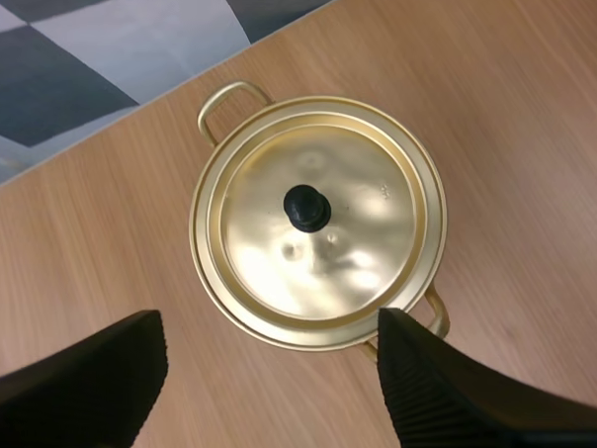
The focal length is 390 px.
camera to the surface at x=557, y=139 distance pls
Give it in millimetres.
about 326 millimetres
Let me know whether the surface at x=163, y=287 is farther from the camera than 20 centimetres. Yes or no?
yes
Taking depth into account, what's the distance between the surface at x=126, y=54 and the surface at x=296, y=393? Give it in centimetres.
about 35.7 centimetres
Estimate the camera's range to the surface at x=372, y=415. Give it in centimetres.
about 33.0 centimetres
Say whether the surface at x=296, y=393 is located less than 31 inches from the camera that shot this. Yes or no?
yes
